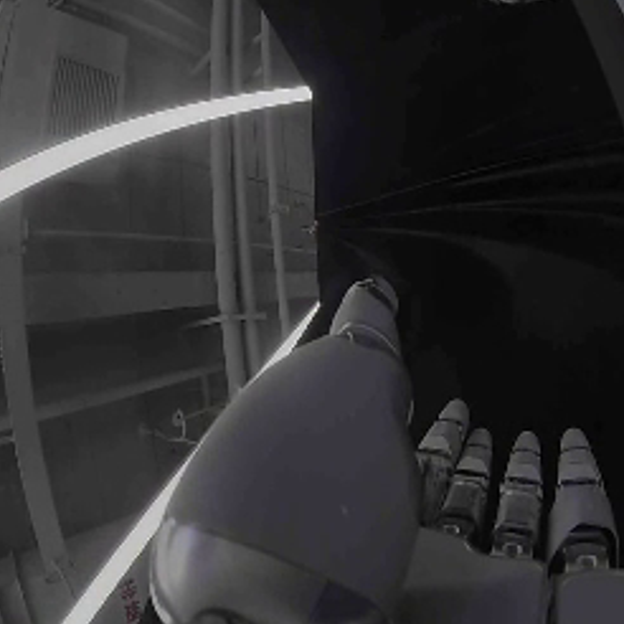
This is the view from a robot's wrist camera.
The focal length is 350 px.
Q: Does the spot at [531, 275] or the spot at [379, 173] sit farther from the camera?
A: spot at [379, 173]
Q: So how much further back is the spot at [280, 244] than the spot at [404, 282], then (inches)? Number only.
A: 63.8
Q: Out of the spot at [343, 270] and the spot at [495, 92], which one is the farther away?
A: spot at [343, 270]
Q: What's the length of the vector from the spot at [379, 173] to the spot at [478, 204] (inches)? Number only.
A: 18.1
